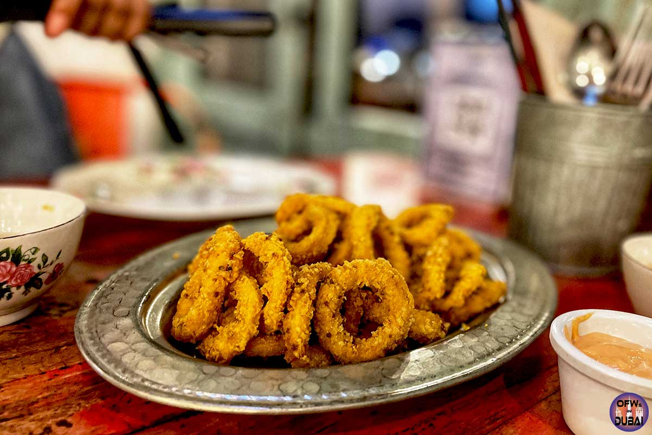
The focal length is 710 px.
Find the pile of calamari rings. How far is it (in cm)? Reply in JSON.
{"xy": [333, 285], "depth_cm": 38.3}
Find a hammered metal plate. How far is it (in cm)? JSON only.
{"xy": [238, 389], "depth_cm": 34.3}
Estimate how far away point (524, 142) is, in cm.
56.4
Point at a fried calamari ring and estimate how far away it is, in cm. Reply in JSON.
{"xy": [208, 285], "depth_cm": 38.7}
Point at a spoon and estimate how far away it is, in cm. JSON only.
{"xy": [590, 62], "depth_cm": 57.3}
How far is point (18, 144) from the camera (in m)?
0.978
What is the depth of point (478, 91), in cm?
74.6
